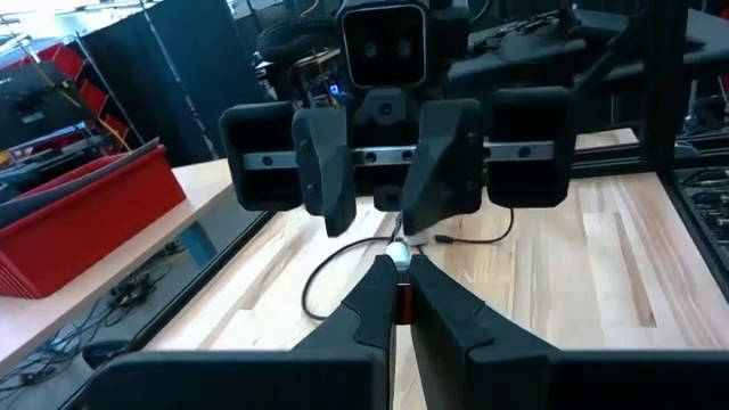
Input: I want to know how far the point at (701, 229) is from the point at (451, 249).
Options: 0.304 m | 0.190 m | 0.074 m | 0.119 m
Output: 0.304 m
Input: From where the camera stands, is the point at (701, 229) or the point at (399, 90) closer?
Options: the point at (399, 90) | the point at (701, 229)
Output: the point at (399, 90)
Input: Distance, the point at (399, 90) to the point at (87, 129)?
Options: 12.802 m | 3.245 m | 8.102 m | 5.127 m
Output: 3.245 m
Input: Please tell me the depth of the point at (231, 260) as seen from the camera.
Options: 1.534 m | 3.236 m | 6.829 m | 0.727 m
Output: 0.727 m
